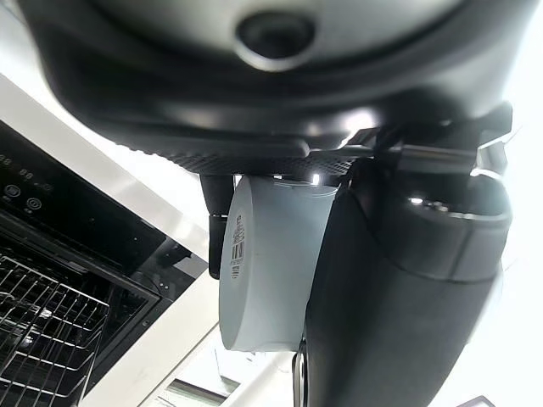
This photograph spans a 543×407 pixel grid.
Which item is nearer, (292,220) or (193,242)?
(292,220)

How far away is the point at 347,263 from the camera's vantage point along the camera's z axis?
6.7cm

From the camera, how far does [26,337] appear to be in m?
0.40

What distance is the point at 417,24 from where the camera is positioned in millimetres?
40

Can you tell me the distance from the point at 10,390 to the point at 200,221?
0.37 m

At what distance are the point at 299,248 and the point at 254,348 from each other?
38mm

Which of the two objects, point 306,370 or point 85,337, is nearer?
point 306,370

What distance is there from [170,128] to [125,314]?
0.51 metres

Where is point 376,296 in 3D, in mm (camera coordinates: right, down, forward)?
(22, 19, 60)

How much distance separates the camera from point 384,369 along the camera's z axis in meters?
0.07

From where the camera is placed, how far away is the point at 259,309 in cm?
8.6

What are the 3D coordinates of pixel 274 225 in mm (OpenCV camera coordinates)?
(-3, 4, 90)

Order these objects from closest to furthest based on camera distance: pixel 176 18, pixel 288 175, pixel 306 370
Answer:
1. pixel 176 18
2. pixel 306 370
3. pixel 288 175

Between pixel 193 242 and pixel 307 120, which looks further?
pixel 193 242

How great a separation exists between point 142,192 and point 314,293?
1.139ft

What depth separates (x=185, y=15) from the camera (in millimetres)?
40

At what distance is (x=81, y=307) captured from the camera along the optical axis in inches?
16.79

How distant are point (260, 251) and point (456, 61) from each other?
0.07m

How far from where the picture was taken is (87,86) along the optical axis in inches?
1.86

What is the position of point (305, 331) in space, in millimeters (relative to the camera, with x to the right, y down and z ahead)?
(7, 40, 86)

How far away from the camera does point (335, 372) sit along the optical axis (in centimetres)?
7.1

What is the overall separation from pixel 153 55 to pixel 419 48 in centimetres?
4.6

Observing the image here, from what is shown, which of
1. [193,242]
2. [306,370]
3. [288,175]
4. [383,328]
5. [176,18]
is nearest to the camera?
[176,18]
